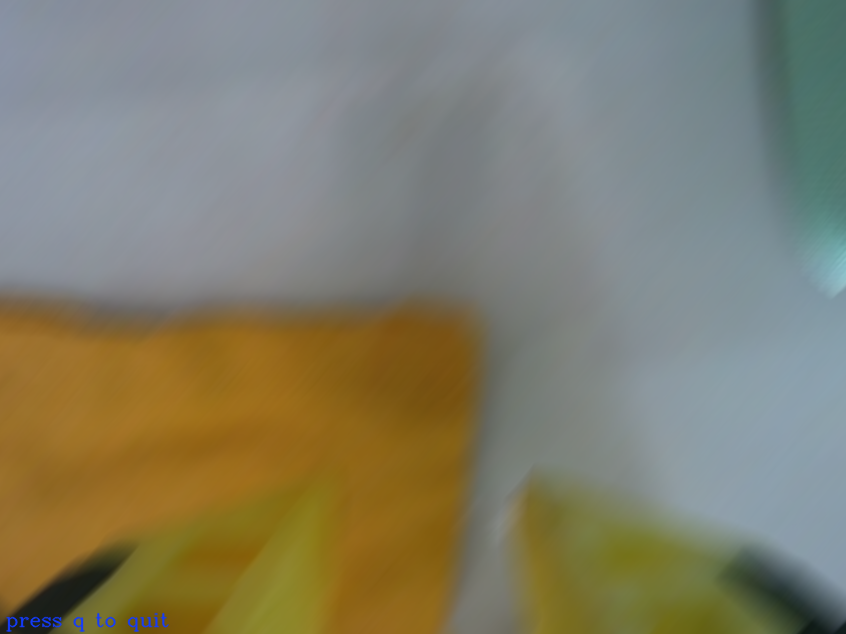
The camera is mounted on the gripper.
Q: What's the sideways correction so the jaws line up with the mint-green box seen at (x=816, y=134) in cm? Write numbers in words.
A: right by seven centimetres
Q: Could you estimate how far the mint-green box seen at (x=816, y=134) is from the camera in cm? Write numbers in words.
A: nine centimetres
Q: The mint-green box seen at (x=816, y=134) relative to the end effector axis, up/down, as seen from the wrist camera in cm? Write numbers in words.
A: up by six centimetres
